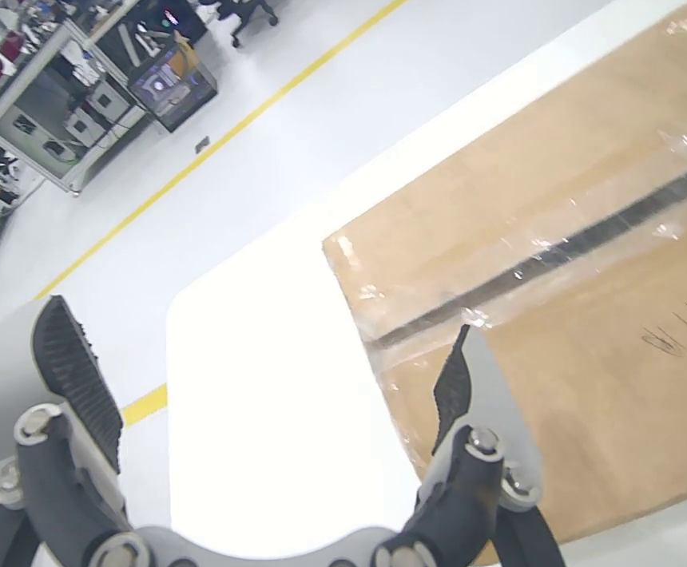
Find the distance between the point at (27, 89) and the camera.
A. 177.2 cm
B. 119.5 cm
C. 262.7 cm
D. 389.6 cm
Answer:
C. 262.7 cm
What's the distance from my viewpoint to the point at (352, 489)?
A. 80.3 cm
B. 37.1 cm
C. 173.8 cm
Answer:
B. 37.1 cm
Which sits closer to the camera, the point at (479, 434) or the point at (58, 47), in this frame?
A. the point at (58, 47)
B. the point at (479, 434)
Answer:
B. the point at (479, 434)
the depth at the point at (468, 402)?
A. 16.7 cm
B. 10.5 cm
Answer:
B. 10.5 cm
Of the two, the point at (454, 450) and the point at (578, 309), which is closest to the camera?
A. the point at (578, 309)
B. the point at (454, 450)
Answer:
B. the point at (454, 450)
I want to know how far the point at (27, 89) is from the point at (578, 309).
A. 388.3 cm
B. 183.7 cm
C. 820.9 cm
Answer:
A. 388.3 cm
